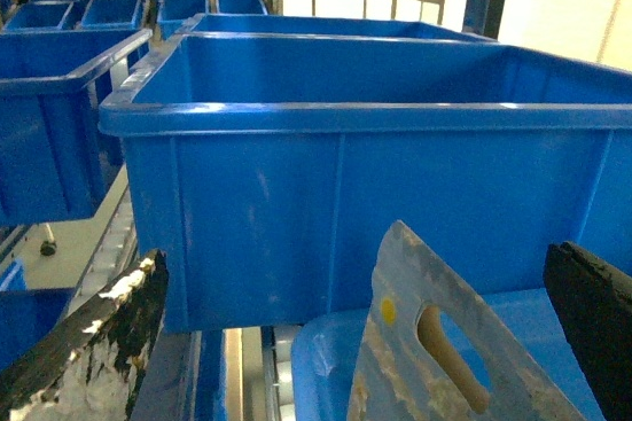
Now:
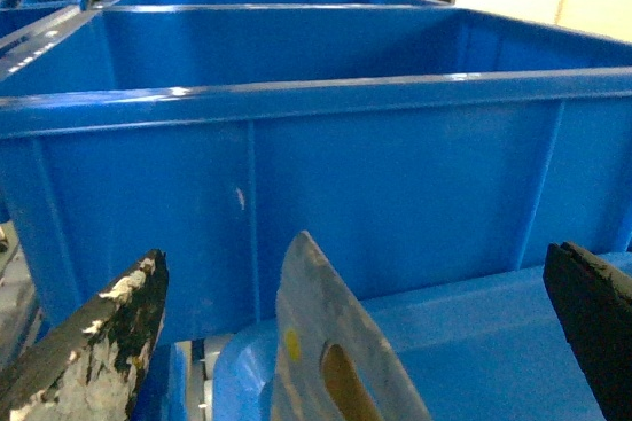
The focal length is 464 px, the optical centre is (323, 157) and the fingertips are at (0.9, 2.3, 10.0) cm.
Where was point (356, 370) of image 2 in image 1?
[450, 325]
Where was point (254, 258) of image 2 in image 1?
[331, 255]
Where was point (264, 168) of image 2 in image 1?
[347, 175]
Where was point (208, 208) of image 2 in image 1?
[298, 207]
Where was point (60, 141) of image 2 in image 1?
[188, 141]
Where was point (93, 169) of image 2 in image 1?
[212, 166]
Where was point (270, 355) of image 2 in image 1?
[338, 342]
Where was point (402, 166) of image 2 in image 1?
[462, 182]
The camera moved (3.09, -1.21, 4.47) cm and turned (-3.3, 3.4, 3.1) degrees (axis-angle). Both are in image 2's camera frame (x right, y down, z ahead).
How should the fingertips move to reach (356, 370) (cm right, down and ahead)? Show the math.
Same point in image 1: (450, 325)
Lens distortion: small
With the camera's turn undone = (450, 325) rotated by (3.3, -3.4, -3.1) degrees = (427, 287)
Parallax in y = 287 − 370 = -83 px
Pixels from centre = 287 − 157 = 130 px
Depth = (focal length × move down − pixels from centre × move ahead) / parallax = (464 × (-1.21) − 130 × 4.47) / (-83) = (-561.44 − 581.1) / (-83) = -1142.54 / (-83) = 13.8 cm
Right of the camera = (x − centre x) × depth / focal length = (356 − 323) × 13.8 / 464 = 1.0 cm
Down from the camera = (y − centre y) × depth / focal length = (370 − 157) × 13.8 / 464 = 6.3 cm
From the fingertips = (right, down, depth) − fingertips = (1.0, 6.3, 13.8) − (0.9, 2.3, 10.0) = (0.1, 4.0, 3.8) cm
If I closed now, would that point be between the fingertips? no
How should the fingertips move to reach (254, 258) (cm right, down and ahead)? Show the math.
Same point in image 1: (331, 255)
Lens distortion: small
With the camera's turn undone = (331, 255) rotated by (3.3, -3.4, -3.1) degrees = (308, 228)
Parallax in x = 308 − 254 = 54 px
Pixels from centre = 308 − 323 = -15 px
Depth = (focal length × move right − pixels from centre × move ahead) / parallax = (464 × 3.09 − (-15) × 4.47) / 54 = (1433.76 − (-67.05)) / 54 = 1500.81 / 54 = 27.8 cm
Right of the camera = (x − centre x) × depth / focal length = (254 − 323) × 27.8 / 464 = -4.1 cm
Down from the camera = (y − centre y) × depth / focal length = (258 − 157) × 27.8 / 464 = 6.1 cm
From the fingertips = (right, down, depth) − fingertips = (-4.1, 6.1, 27.8) − (0.9, 2.3, 10.0) = (-5.0, 3.8, 17.8) cm
If I closed now, would that point be between the fingertips? no
